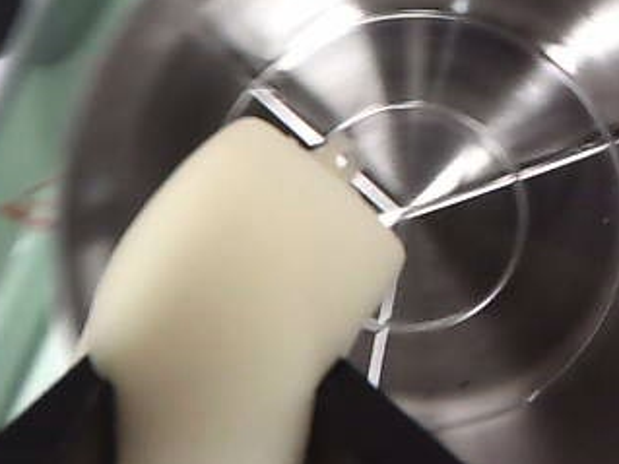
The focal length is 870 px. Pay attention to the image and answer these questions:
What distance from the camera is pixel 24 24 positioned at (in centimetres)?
20.2

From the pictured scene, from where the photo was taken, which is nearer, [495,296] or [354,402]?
[354,402]

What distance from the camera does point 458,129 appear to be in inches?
9.09

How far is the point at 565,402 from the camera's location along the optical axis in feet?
0.697

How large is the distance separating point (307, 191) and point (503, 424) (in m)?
0.117

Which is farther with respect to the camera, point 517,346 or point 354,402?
point 517,346

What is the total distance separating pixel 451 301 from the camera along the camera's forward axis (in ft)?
0.772

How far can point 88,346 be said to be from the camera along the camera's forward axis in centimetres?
11.4

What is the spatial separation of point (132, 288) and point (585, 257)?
0.138 m

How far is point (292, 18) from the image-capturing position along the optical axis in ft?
0.690

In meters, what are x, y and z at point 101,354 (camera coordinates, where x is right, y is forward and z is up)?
(-0.027, 0.112, -0.016)

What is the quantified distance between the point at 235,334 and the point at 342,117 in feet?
0.415

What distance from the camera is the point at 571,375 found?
215 millimetres

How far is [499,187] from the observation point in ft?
0.759

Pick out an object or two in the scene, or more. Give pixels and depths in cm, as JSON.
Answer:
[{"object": "smooth bun", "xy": [229, 338], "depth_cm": 11.3}]

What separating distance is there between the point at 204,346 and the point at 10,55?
123mm

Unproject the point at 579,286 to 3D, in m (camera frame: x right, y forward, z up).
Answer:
(0.064, 0.220, -0.013)
